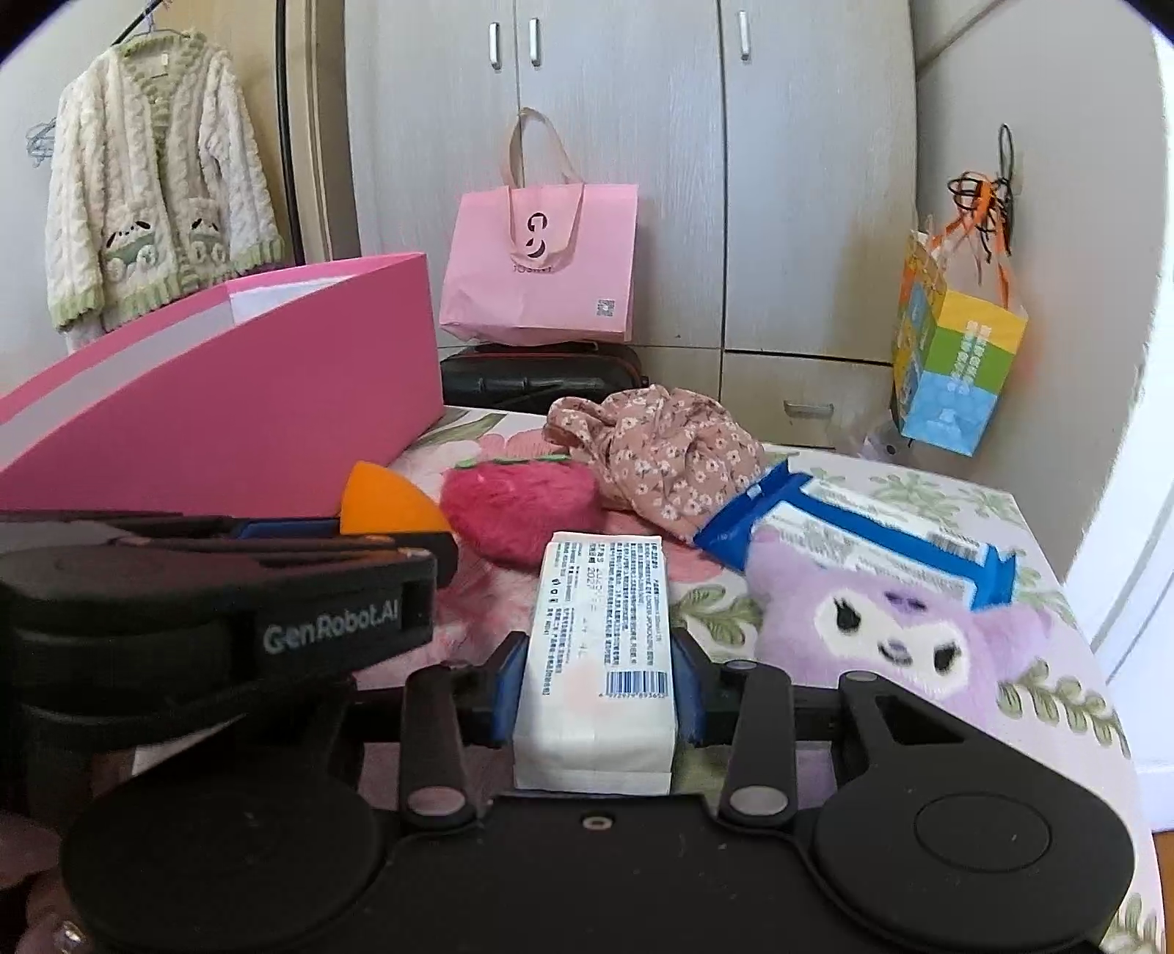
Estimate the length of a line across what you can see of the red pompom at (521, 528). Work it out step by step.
Real size ≈ 4.1 cm
Opposite edges: (521, 462), (521, 567)
Size in pixels = 567 - 462 = 105 px
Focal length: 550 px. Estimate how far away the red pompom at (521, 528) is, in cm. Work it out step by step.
Depth = focal length · real size / size in pixels = 550 · 4.1 / 105 = 21.5 cm
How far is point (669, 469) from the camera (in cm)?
22.3
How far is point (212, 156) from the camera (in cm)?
75.2
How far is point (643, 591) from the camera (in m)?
0.147
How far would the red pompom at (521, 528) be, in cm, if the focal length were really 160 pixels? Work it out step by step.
Depth = focal length · real size / size in pixels = 160 · 4.1 / 105 = 6.2 cm
